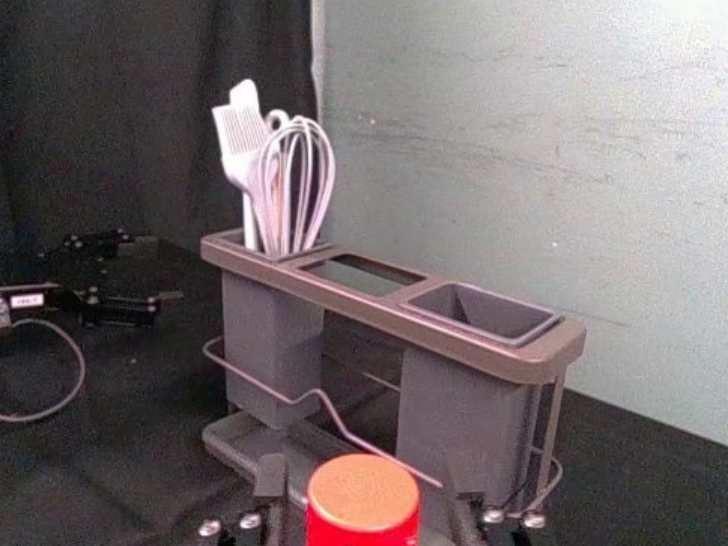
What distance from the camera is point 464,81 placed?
0.84 metres

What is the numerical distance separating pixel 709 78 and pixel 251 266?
592 mm

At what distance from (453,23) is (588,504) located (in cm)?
66.0

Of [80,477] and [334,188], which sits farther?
[334,188]

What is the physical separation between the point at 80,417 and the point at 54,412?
0.077 ft

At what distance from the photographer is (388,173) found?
0.96 m

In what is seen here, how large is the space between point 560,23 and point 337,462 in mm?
735

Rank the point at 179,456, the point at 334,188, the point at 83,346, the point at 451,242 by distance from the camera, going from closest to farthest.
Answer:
the point at 179,456 < the point at 83,346 < the point at 451,242 < the point at 334,188

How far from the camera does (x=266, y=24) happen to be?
91.8 cm

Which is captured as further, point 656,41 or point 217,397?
point 656,41

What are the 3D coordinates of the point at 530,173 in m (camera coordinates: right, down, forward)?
(0.227, -0.136, 0.824)

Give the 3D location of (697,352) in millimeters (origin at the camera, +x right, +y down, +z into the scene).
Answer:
(411, 98, 758)

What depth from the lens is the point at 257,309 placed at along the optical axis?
37.2 centimetres

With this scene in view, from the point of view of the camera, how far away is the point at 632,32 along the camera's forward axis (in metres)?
0.70

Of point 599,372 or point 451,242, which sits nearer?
point 599,372

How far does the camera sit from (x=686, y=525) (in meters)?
0.40

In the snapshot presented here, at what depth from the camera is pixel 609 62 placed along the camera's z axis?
72.7 centimetres

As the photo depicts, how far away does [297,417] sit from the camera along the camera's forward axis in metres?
0.40

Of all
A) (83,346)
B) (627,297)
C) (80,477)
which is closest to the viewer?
(80,477)

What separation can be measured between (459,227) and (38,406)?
631 mm

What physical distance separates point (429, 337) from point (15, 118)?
2.461 feet

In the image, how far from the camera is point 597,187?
0.78 meters

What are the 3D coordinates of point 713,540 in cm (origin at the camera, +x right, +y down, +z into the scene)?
(21.7, 16.7, 38.5)
